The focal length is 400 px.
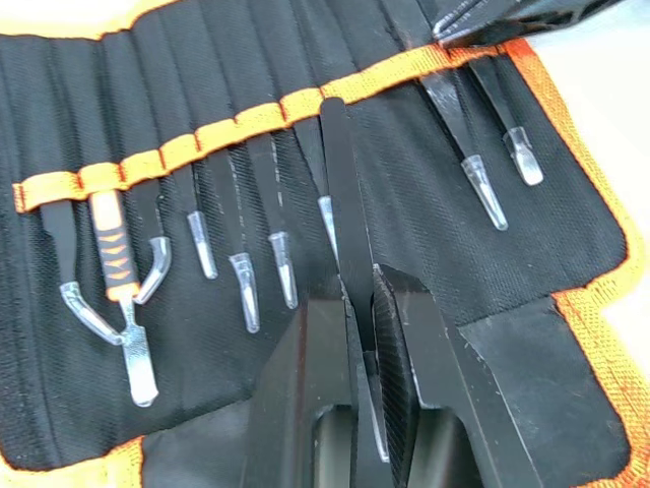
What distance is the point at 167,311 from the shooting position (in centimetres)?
12.6

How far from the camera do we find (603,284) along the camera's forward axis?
115mm

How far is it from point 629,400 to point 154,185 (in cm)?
15.6

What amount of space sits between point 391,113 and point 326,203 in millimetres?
39

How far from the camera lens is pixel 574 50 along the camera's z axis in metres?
0.135

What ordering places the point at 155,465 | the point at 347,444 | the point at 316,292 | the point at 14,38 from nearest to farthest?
the point at 347,444, the point at 316,292, the point at 155,465, the point at 14,38

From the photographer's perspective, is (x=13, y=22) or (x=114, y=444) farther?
(x=13, y=22)

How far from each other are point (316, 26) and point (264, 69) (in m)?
0.025

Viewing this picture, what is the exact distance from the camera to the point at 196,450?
4.47 inches

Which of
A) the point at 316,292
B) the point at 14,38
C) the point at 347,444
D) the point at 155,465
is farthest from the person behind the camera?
the point at 14,38

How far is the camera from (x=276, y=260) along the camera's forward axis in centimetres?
12.6

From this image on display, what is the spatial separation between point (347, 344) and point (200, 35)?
0.137 meters

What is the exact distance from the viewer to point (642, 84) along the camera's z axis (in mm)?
129

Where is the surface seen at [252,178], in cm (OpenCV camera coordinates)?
(-2.4, -2.2, 13.3)

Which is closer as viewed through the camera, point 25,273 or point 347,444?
point 347,444

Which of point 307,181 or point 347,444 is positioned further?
point 307,181

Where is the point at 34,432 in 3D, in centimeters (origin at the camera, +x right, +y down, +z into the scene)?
(-8.8, 5.7, 11.9)

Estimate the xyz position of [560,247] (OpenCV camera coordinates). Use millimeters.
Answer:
(72, 1, 120)

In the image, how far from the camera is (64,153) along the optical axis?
138 mm

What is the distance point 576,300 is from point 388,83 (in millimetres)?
90

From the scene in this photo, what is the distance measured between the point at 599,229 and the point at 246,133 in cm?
11.6

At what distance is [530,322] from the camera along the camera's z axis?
11.6 centimetres

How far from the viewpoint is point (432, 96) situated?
0.439 ft
